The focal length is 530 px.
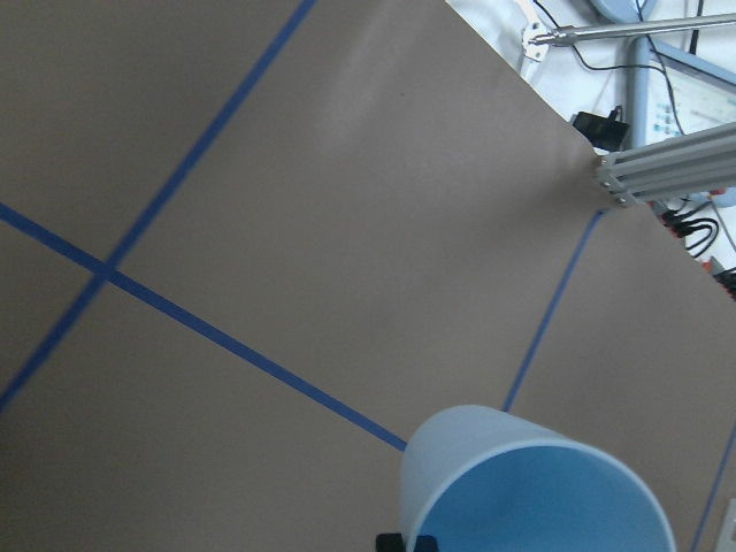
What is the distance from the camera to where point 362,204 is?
0.493 meters

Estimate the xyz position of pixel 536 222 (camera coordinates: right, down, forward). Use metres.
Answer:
(0.179, -0.061, 0.571)

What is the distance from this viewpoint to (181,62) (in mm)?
436

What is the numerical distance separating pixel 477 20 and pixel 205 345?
52.9 cm

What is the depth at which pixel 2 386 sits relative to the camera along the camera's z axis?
14.81 inches

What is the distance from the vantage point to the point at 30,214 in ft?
1.276

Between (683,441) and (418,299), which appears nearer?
(418,299)

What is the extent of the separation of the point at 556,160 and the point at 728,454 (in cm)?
44.6

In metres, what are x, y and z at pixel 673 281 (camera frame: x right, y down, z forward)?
(0.371, 0.002, 0.649)

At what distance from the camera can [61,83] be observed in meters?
0.401

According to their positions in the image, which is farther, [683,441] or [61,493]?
[683,441]

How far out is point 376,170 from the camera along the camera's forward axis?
0.500m

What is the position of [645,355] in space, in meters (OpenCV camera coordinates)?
(0.325, 0.090, 0.626)

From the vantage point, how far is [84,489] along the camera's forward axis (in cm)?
39.3

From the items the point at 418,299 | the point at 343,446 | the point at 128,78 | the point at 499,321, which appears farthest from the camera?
the point at 499,321

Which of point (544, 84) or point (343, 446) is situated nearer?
point (343, 446)

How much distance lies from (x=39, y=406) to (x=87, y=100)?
23.1 centimetres

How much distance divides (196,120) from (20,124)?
0.125 meters

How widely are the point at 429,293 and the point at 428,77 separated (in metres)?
0.213

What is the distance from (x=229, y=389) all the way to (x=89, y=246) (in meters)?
0.154

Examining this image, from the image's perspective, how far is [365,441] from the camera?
48.4 centimetres

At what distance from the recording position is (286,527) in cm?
45.2

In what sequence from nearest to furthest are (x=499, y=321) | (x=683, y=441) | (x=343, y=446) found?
(x=343, y=446) < (x=499, y=321) < (x=683, y=441)
